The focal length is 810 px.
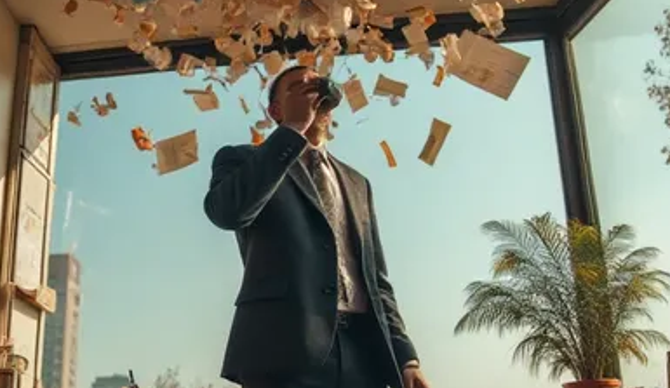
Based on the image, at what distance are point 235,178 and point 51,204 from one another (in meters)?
2.39

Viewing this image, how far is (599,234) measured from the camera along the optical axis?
9.99ft

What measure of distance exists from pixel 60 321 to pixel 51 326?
0.05m

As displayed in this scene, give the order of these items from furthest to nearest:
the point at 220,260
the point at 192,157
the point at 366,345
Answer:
the point at 220,260 > the point at 192,157 > the point at 366,345

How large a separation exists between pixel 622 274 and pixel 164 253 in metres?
1.89

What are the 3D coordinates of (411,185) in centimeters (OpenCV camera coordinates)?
(33, -4, 349)

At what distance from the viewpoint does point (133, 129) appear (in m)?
3.47

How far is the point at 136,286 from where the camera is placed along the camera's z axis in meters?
3.52

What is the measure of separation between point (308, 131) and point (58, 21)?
7.24ft

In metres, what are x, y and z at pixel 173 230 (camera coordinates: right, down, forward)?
(-0.72, 0.16, 3.58)

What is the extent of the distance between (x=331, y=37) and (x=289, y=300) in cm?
88

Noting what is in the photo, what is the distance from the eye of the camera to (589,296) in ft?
9.46

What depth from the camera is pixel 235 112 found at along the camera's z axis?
364cm

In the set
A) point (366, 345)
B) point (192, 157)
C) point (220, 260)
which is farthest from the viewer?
point (220, 260)

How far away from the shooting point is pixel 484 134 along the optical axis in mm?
3534

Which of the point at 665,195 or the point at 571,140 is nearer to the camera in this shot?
the point at 665,195

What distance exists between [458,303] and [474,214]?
39 cm

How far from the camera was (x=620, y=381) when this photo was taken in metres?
2.92

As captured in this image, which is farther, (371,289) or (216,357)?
(216,357)

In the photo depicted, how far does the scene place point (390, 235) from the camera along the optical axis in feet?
11.3

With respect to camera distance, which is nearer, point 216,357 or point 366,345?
point 366,345

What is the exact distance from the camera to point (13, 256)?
342cm

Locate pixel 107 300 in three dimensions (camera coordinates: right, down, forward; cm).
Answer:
(-100, 47, 354)
